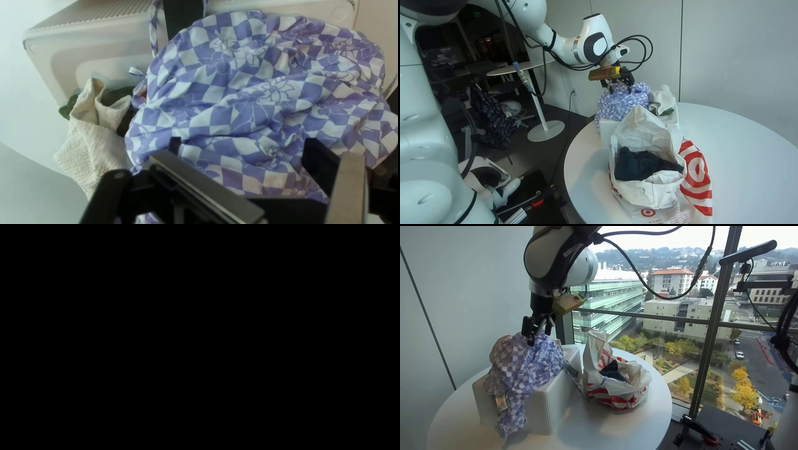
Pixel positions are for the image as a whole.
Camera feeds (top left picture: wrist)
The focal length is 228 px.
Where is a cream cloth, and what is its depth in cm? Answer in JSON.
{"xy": [90, 143], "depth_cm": 24.5}
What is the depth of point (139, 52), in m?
0.26
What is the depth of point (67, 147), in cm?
28.2
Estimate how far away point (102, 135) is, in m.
0.25
